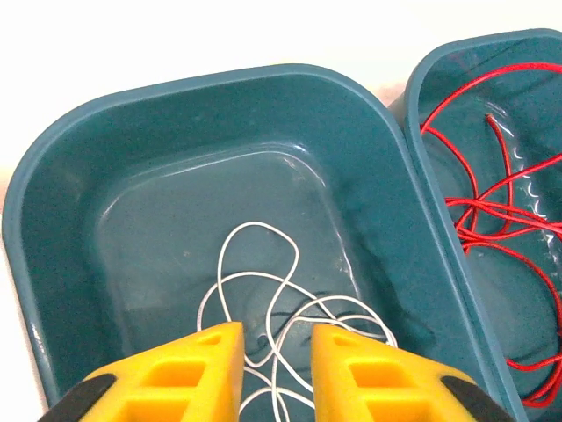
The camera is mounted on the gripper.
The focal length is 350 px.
The teal bin at (x=514, y=302) lies roughly twenty-two centimetres from the fingertips.
